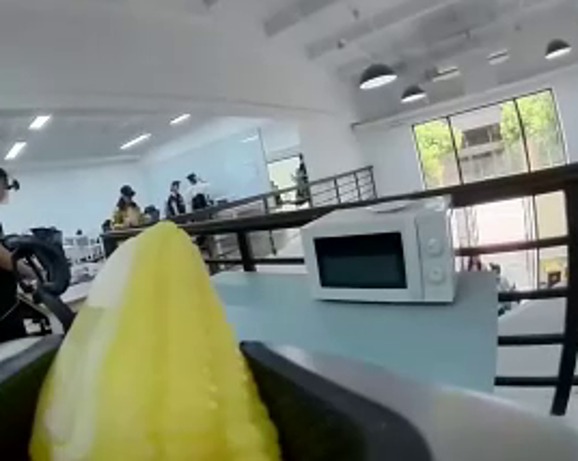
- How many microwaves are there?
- There is one microwave.
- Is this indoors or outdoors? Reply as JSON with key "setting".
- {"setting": "indoors"}
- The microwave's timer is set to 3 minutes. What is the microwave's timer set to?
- 3 minutes
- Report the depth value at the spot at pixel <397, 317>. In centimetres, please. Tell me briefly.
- 92 cm.
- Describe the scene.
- A gripper holds a yellow corn cob close to the camera, with a white microwave on a pale blue surface beyond it. Behind are dark railings, several people and a bright, high-ceilinged room with large windows.
